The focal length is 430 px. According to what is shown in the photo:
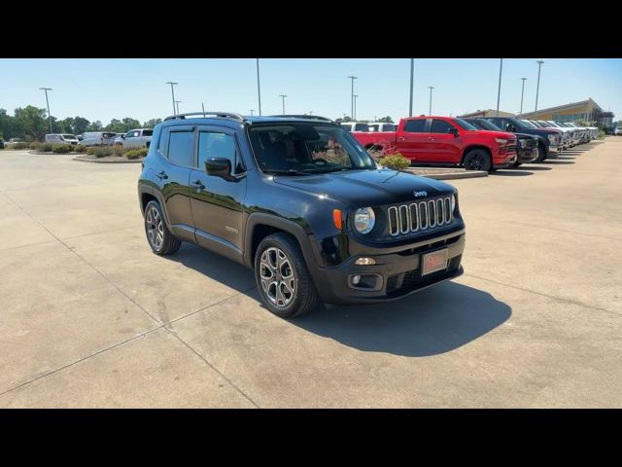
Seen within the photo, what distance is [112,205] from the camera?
32.4 feet

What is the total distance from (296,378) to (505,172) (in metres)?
14.2

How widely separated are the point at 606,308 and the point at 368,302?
238cm

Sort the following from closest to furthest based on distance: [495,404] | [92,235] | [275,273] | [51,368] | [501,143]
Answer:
1. [495,404]
2. [51,368]
3. [275,273]
4. [92,235]
5. [501,143]

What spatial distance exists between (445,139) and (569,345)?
11739 mm

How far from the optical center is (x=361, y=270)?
11.0 ft

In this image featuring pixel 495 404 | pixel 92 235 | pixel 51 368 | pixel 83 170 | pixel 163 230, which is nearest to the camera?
pixel 495 404

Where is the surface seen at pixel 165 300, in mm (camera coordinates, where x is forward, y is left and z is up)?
(4371, 1493, -684)

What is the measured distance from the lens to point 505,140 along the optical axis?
536 inches

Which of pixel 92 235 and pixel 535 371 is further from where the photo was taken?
pixel 92 235

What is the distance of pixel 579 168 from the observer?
16.4 m

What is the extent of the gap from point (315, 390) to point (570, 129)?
27351 millimetres

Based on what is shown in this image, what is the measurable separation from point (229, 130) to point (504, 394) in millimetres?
3437

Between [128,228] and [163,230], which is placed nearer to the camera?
[163,230]

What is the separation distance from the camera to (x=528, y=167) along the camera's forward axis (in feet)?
55.8

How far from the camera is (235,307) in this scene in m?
4.14

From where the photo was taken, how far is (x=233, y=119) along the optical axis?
178 inches

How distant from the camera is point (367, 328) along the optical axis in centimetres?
369

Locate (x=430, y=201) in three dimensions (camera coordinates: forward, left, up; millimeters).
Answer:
(3754, -1051, 279)

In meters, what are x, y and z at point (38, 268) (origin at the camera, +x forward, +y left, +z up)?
(5.41, 3.47, -0.44)

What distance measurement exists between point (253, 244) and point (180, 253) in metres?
2.29

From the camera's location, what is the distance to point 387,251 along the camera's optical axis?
3.35 meters
